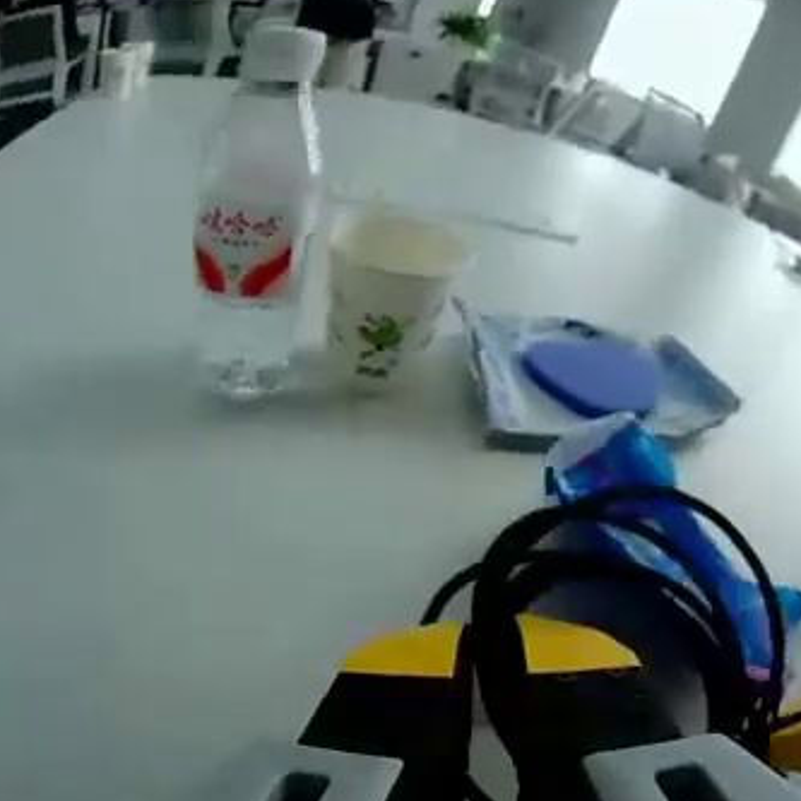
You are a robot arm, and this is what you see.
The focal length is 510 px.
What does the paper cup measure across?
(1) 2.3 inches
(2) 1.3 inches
(1)
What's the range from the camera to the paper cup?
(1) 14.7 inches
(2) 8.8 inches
(2)
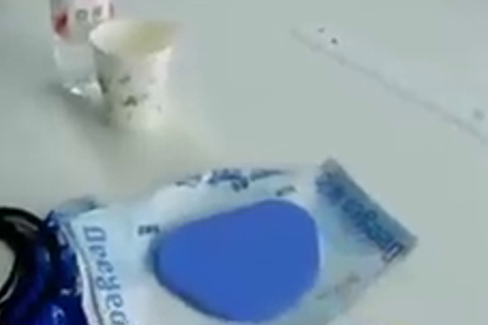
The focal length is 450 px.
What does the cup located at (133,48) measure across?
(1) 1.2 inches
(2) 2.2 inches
(2)
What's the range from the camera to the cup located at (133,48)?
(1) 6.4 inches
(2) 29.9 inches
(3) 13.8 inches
(3)
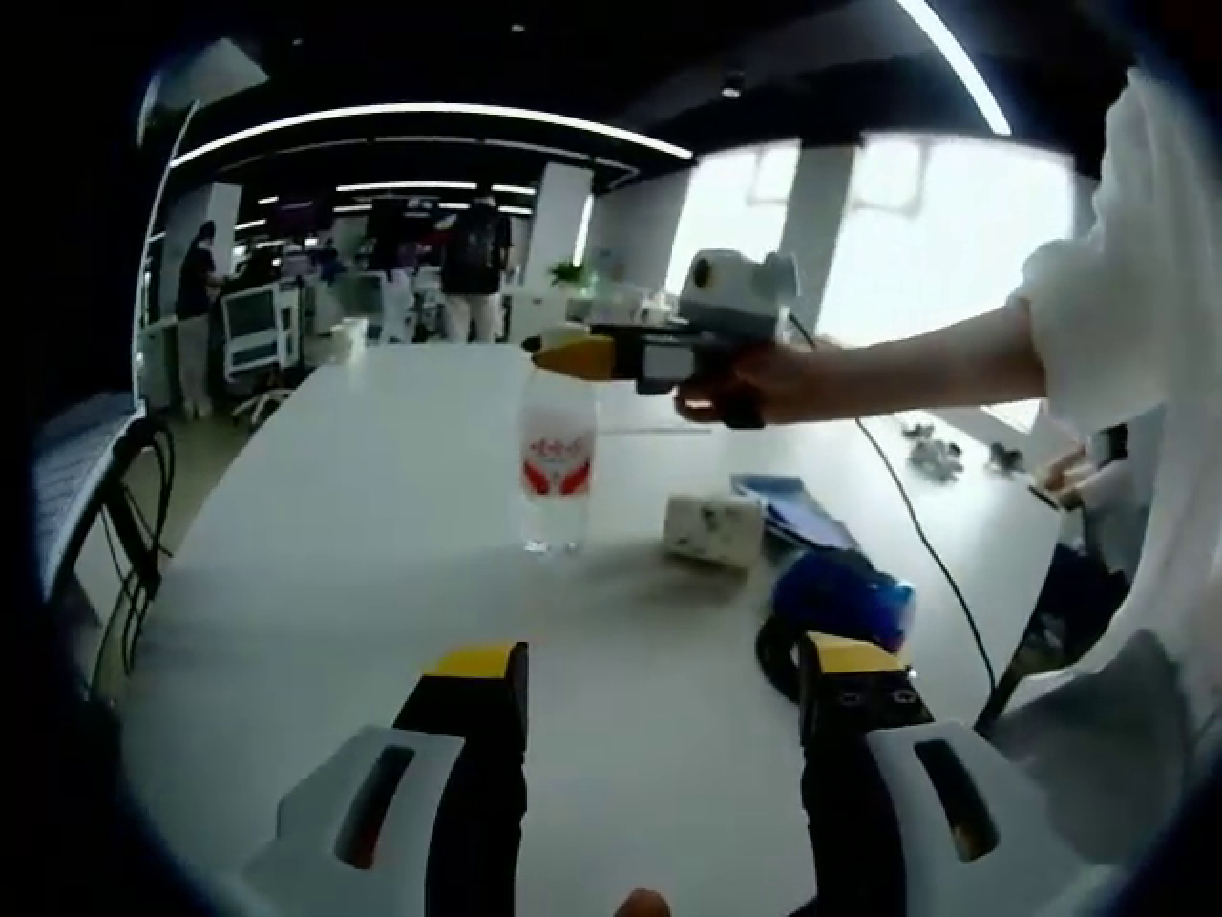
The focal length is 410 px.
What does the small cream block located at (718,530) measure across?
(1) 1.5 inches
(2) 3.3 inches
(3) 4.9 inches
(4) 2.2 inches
(4)
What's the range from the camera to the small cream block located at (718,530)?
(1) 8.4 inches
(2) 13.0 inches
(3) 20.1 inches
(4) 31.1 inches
(2)
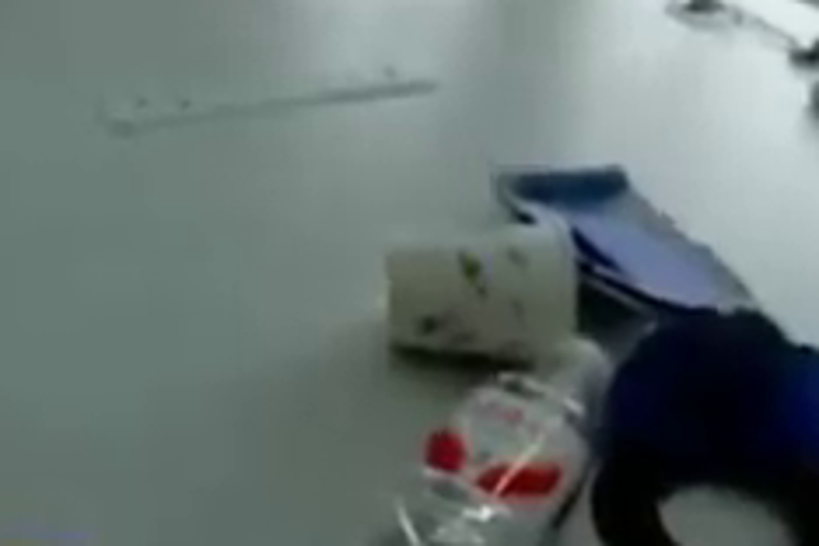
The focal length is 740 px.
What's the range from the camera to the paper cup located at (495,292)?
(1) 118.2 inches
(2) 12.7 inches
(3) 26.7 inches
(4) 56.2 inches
(2)
